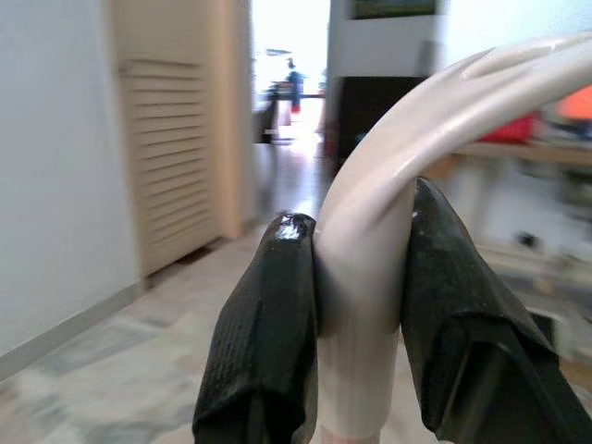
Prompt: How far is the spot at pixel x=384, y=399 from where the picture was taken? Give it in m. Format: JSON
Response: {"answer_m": 0.103}

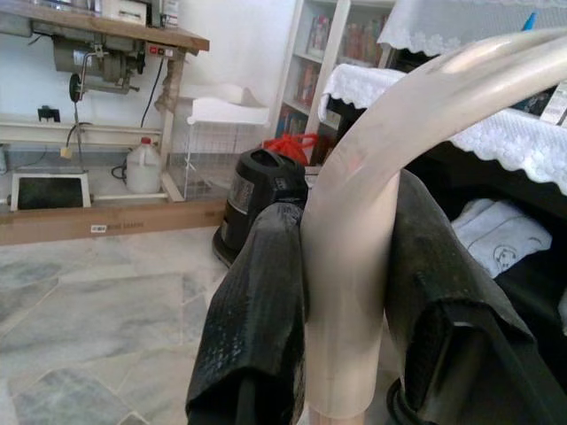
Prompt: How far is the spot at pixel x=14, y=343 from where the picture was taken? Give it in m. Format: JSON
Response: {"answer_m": 0.865}

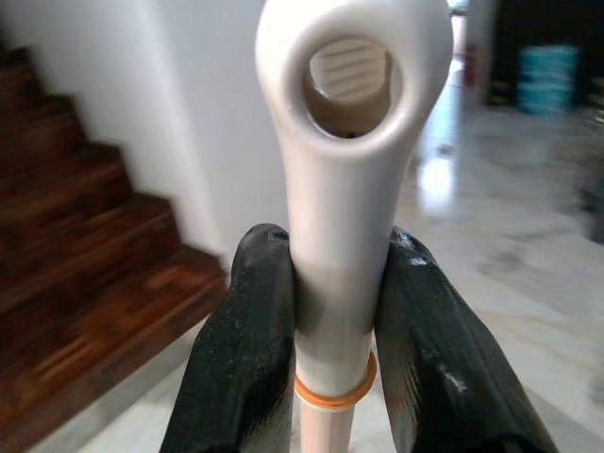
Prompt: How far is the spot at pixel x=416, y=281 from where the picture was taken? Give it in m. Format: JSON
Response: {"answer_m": 0.071}

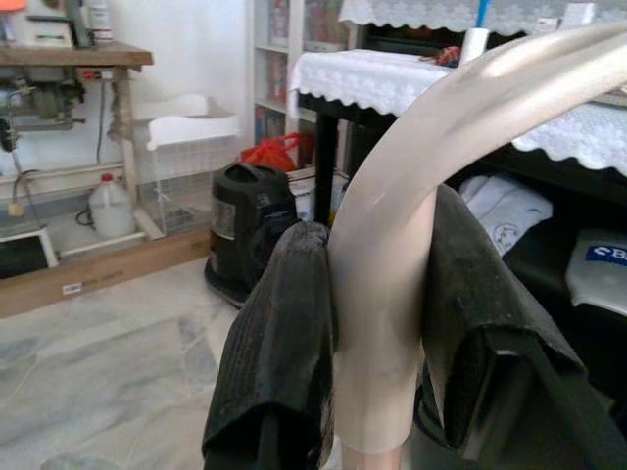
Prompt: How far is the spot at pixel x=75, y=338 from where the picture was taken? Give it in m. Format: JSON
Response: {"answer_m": 1.089}

